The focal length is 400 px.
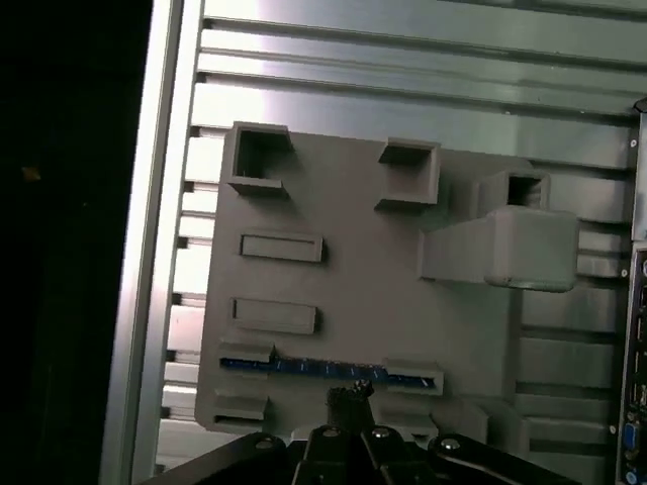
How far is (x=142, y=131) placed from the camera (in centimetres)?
28.2

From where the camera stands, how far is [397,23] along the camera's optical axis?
0.944 feet

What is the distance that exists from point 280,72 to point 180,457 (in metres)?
0.280

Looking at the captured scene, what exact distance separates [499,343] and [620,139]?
0.173 metres

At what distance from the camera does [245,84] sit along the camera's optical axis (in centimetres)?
28.7

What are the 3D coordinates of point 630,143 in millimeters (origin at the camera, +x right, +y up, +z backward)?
(223, 75, -287)

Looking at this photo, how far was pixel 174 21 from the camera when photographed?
0.287 metres

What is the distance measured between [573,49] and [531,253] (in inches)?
9.40

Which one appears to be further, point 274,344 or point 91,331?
point 91,331

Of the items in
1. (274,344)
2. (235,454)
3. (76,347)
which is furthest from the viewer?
(76,347)

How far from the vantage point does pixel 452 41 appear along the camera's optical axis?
288mm

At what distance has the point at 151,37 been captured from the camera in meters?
0.285

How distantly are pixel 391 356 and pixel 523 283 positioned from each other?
151mm

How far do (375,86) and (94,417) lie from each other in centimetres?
114.7

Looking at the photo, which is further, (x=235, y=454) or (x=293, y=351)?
(x=293, y=351)

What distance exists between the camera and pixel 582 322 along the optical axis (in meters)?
0.284

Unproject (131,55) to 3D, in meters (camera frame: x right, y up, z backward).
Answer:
(-0.524, 0.532, -1.091)

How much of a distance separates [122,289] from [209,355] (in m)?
0.077

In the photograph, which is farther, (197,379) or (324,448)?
(197,379)

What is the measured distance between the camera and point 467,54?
11.38 inches

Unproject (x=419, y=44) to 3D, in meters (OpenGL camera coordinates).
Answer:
(0.070, 0.147, -0.288)

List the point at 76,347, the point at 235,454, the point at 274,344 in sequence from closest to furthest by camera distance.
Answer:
the point at 235,454 → the point at 274,344 → the point at 76,347

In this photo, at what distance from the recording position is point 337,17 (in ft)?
0.943
